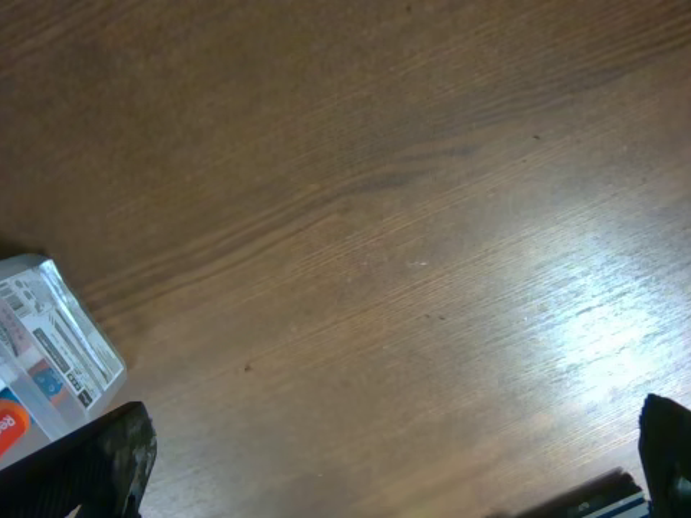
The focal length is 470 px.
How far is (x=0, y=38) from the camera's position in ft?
0.99

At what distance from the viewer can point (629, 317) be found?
352 millimetres

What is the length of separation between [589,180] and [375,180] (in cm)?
15.5

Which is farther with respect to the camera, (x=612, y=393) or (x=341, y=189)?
(x=612, y=393)

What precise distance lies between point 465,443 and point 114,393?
0.890ft

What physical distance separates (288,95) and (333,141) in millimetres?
41

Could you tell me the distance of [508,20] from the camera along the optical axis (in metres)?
0.30

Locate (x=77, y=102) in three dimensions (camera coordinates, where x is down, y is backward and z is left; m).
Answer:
(-0.101, -0.311, 0.172)

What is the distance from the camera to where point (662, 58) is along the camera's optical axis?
0.30m

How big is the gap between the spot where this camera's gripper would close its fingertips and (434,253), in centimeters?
25.3

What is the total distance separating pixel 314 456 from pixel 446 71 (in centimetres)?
31.1

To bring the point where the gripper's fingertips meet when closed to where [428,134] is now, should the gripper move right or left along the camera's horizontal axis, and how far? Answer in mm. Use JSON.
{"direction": "right", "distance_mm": 50}

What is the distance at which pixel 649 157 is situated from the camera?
31.9 centimetres

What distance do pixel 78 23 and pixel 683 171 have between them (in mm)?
421

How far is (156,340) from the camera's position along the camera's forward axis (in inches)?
14.00

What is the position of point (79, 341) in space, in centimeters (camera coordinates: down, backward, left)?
(5.5, -31.9, 17.4)

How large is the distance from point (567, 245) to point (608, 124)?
0.09 metres

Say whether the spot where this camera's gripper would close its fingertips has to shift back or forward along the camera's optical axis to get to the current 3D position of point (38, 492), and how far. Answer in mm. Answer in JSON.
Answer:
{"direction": "back", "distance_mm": 27}

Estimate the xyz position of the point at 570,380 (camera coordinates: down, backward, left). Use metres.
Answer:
(0.099, -0.367, -0.184)

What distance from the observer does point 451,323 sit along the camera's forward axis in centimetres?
35.3

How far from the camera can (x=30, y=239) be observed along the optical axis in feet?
1.10

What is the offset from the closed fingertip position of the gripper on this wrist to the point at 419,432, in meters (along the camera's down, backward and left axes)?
(0.107, -0.284, -0.054)

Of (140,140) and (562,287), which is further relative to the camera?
(562,287)

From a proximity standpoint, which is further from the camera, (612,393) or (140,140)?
(612,393)

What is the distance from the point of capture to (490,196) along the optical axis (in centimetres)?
32.7
